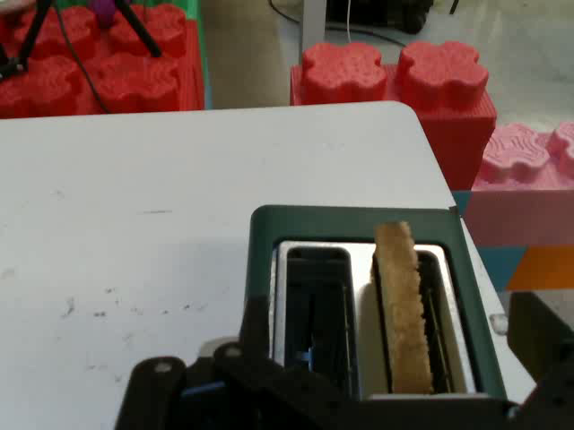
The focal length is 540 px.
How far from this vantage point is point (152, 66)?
85.2 centimetres

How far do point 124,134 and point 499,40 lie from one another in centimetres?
173.3

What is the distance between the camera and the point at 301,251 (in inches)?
12.34

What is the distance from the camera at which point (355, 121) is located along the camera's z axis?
66.6cm

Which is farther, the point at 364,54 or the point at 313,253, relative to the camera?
the point at 364,54

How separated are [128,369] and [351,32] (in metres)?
1.875

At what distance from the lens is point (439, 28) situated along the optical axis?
2.057m

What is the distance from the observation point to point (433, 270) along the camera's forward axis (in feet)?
1.007

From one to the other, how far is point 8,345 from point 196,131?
0.312 m

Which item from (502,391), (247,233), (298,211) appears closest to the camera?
(502,391)

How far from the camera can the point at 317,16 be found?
1266 mm

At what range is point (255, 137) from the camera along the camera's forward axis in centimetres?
64.4

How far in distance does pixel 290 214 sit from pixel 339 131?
34.6 cm

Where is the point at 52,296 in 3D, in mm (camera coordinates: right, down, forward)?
(-209, 74, 487)

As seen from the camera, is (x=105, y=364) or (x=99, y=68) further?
(x=99, y=68)

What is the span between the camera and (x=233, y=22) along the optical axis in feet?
7.170

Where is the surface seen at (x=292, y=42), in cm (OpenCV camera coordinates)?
(2.0, -65.9, 208.5)

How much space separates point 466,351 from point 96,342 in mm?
313

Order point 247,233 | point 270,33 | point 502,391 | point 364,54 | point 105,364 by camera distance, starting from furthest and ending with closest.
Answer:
point 270,33 → point 364,54 → point 247,233 → point 105,364 → point 502,391

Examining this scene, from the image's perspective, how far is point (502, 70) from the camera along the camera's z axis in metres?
1.850

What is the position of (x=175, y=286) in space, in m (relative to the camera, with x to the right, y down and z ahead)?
(-0.102, 0.066, 0.495)

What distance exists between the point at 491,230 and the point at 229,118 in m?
0.596

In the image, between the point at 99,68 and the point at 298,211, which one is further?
the point at 99,68
